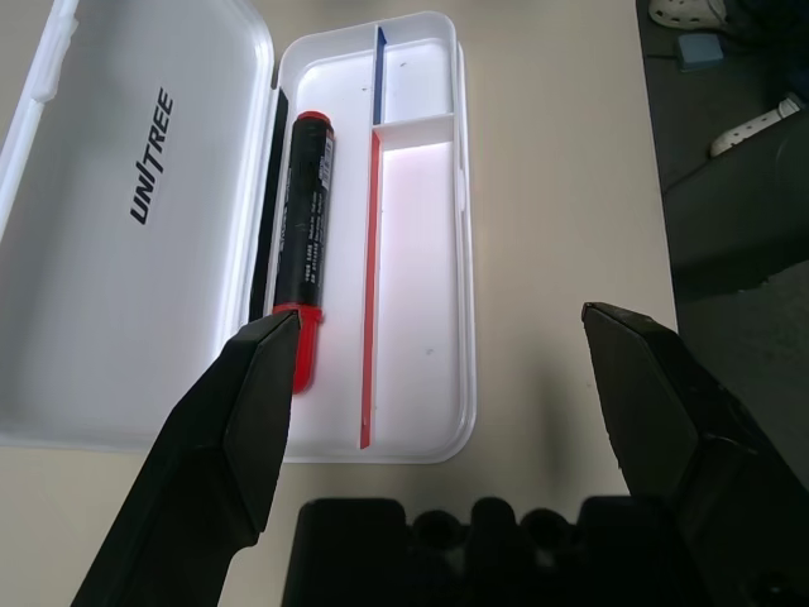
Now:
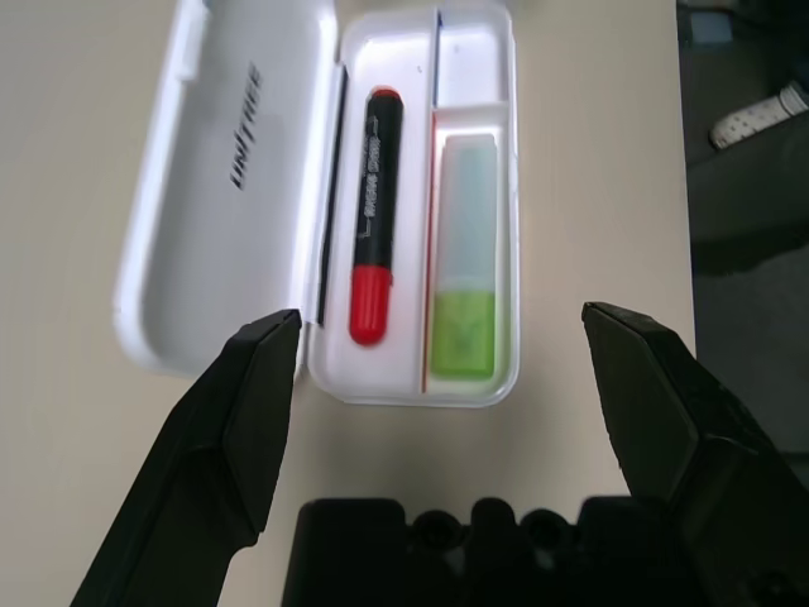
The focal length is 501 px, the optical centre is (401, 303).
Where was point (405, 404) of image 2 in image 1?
[346, 459]
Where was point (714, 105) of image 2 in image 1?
[711, 122]
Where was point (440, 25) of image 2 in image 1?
[383, 41]
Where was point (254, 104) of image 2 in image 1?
[163, 131]
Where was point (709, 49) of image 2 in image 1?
[701, 69]
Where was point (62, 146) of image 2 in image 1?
out of view
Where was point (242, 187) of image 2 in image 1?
[146, 223]
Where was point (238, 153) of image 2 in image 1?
[141, 185]
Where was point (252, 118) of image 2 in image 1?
[160, 146]
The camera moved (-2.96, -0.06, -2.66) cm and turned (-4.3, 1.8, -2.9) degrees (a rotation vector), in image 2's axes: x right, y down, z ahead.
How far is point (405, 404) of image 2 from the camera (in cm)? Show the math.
In image 1: (346, 459)
Lens distortion: small
Corrected for the turn = (346, 459) rotated by (4.3, -1.8, 2.9) degrees = (324, 416)
Shift in x = 324 − 405 = -81 px
Pixels from centre = 324 − 401 = -77 px
Depth = (focal length × move right − pixels from centre × move ahead) ÷ shift = (501 × (-2.96) − (-77) × (-2.66)) ÷ (-81) = (-1482.96 − 204.82) ÷ (-81) = -1687.78 ÷ (-81) = 20.8 cm
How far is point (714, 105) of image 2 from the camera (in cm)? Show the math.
In image 1: (711, 122)
Lens distortion: small
Corrected for the turn = (711, 122) rotated by (4.3, -1.8, 2.9) degrees = (708, 98)
Shift in y = 98 − 105 = -7 px, too small to triangulate
Estimated depth ≈ 99.2 cm
